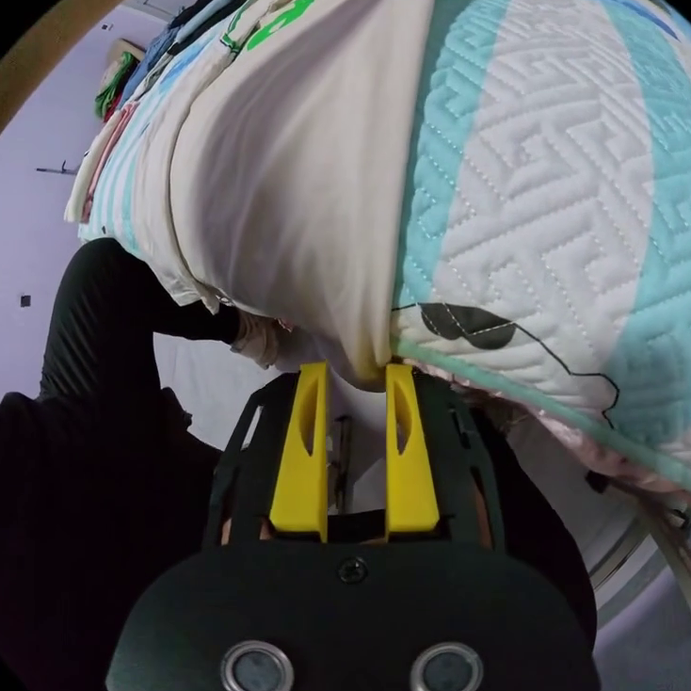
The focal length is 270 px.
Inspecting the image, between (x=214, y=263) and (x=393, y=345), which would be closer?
(x=393, y=345)

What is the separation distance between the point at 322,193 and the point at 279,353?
2.714 ft

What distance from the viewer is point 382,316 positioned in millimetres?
130

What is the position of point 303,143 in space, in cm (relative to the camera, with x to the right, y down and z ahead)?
(-2.4, -11.6, 12.8)

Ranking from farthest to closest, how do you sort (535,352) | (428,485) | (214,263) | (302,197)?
(214,263) → (302,197) → (535,352) → (428,485)

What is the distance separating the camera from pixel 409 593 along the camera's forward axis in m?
0.036

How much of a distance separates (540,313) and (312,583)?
109mm

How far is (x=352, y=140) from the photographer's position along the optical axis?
10.8 centimetres

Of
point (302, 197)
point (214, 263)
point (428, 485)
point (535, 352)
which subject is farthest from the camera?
point (214, 263)

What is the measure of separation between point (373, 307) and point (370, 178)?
0.201 feet

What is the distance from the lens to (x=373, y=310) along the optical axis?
0.435 feet

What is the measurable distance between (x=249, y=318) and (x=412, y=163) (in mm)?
774

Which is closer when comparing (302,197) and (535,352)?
(535,352)

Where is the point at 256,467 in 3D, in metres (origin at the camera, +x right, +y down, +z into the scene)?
(-0.026, 0.035, 0.070)

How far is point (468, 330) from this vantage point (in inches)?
4.17

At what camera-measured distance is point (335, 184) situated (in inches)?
4.81

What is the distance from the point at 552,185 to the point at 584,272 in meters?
0.034

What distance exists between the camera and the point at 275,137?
136 millimetres

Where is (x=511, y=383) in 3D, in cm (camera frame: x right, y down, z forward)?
(7.9, 1.7, 11.1)

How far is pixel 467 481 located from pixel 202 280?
0.956ft

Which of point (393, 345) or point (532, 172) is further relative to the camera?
point (393, 345)

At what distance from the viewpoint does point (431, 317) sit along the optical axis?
4.54 inches

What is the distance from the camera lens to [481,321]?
0.100 metres
